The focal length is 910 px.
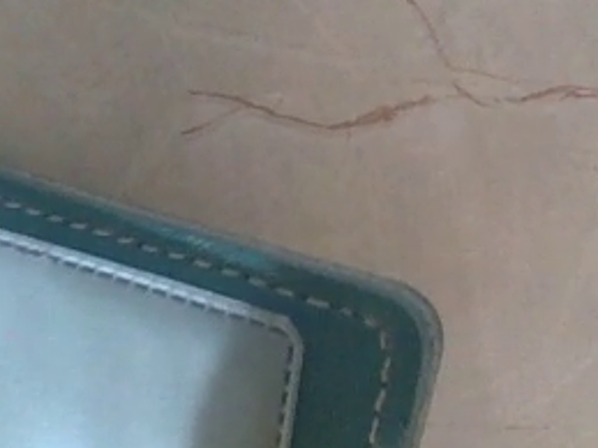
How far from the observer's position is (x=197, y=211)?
116 millimetres

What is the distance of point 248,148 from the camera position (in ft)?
0.376

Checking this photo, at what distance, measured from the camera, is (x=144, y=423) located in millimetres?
103

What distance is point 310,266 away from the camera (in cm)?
10.9

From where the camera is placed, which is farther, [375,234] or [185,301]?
[375,234]

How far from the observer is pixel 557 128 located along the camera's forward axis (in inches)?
4.69

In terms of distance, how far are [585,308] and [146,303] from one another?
0.063m

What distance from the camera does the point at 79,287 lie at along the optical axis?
0.323 feet

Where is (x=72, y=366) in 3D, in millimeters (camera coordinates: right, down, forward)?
(-26, 16, 102)

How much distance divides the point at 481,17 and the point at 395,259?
3.2 centimetres

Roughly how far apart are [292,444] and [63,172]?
4.4 cm

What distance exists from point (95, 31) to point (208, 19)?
0.013 metres

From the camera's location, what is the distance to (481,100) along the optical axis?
4.60 inches

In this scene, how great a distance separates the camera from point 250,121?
11.4 cm

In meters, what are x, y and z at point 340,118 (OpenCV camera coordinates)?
(0.005, -0.013, 0.115)

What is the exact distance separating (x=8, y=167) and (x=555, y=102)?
6.9cm

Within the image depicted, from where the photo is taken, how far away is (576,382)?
130mm

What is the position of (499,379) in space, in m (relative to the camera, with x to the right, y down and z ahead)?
(0.028, 0.022, 0.129)

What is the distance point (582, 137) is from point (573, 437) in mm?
45
